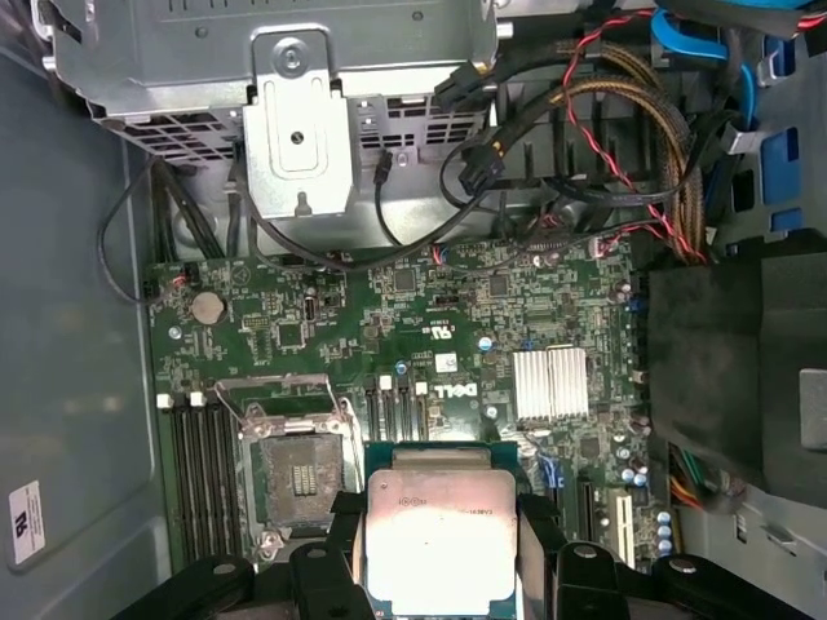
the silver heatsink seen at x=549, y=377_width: 4.4 centimeters
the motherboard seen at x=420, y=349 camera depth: 32.2 centimeters
